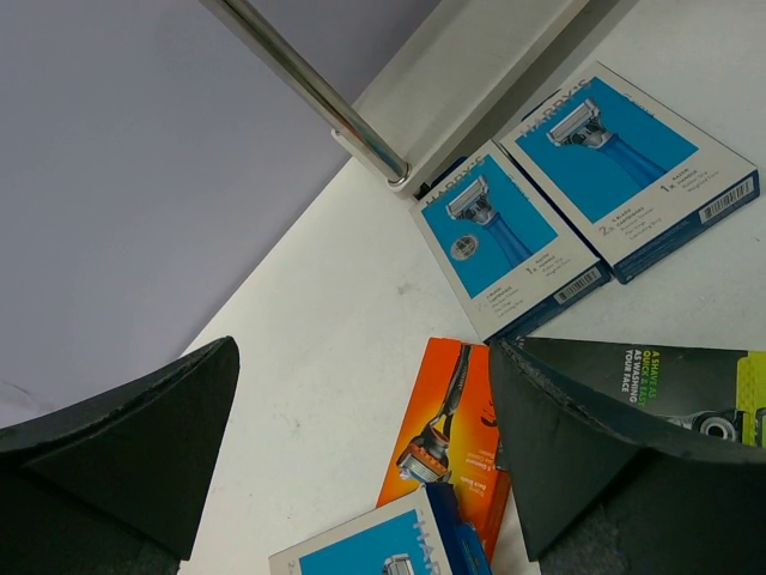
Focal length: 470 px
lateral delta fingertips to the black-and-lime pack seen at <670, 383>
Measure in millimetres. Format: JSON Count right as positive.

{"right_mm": 176}

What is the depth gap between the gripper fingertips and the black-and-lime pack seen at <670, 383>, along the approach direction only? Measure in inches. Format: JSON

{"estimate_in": 2.1}

